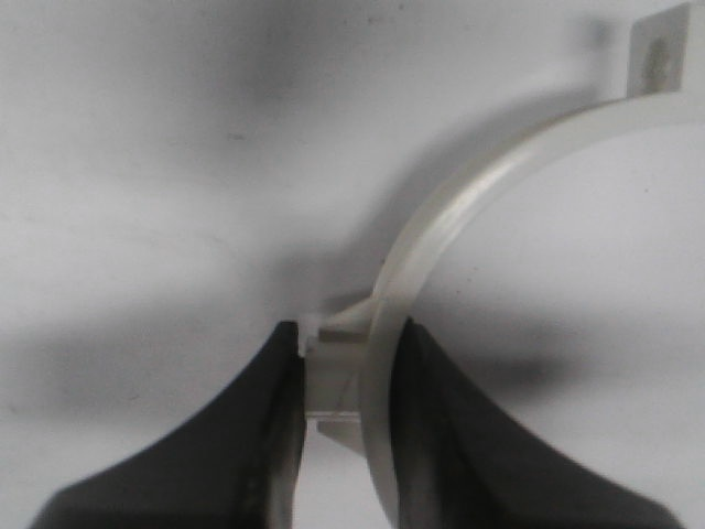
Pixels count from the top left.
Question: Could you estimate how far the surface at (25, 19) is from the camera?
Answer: Approximately 4.2 inches

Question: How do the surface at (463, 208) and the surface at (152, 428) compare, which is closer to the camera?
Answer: The surface at (463, 208)

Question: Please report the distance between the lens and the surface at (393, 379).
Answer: Approximately 4.6 inches

